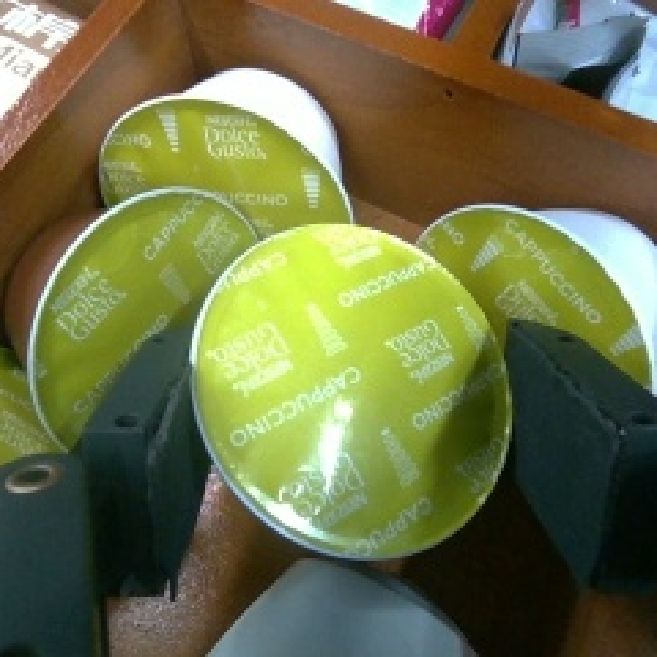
Quick one: is the green-lidded Dolce Gusto cappuccino capsule at <351, 395> under 2.6cm wide?
Answer:
no
Which is more close to camera, the wooden box or the green-lidded Dolce Gusto cappuccino capsule at <351, 395>?
Answer:
green-lidded Dolce Gusto cappuccino capsule
